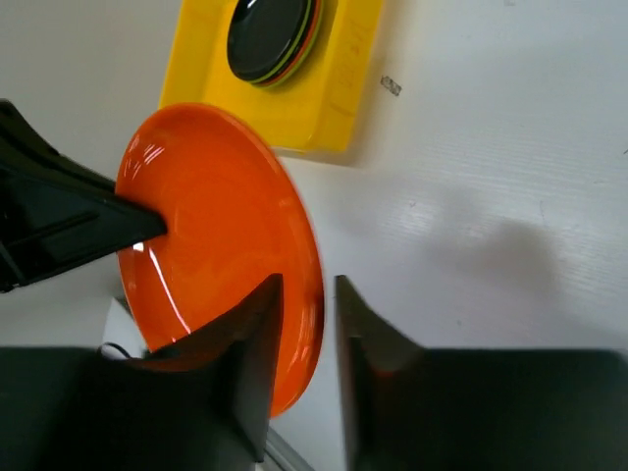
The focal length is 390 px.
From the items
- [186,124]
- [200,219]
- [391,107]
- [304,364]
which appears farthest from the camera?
[391,107]

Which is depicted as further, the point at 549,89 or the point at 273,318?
the point at 549,89

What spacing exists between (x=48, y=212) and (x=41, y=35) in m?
0.572

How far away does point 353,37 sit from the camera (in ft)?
1.198

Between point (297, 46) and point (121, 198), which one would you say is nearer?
point (121, 198)

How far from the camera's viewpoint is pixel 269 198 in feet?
0.539

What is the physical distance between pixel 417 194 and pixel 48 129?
62.9 cm

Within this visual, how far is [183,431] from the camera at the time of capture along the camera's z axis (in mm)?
62

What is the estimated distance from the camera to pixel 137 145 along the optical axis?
0.642 feet

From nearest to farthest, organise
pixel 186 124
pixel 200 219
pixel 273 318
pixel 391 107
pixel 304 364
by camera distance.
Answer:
pixel 273 318, pixel 304 364, pixel 186 124, pixel 200 219, pixel 391 107

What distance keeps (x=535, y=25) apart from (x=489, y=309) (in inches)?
8.47

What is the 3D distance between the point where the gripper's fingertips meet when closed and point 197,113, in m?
0.087

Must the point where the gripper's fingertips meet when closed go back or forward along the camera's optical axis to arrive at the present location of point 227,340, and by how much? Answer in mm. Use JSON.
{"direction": "back", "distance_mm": 62}

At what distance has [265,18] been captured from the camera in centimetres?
46.2

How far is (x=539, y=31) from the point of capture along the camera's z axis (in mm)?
282

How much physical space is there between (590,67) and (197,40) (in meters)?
0.549

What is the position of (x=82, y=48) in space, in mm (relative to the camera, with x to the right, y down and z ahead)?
(-402, -309, 637)

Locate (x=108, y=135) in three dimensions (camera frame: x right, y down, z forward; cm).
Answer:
(-39.0, -17.6, 69.5)

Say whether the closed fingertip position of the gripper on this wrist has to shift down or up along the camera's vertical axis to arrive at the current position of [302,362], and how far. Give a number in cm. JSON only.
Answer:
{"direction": "down", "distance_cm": 3.1}

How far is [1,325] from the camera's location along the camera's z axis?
2.139 feet

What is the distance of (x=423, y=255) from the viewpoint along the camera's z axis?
1.067 feet

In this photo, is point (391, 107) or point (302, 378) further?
point (391, 107)

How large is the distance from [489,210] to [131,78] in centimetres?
67.9

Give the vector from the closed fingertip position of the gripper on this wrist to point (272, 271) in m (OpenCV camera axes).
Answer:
(-0.017, -0.002, 0.026)

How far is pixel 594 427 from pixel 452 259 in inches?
11.42

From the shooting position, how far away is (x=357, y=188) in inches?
15.14

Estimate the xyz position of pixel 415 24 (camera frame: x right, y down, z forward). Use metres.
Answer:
(0.087, -0.197, 0.360)
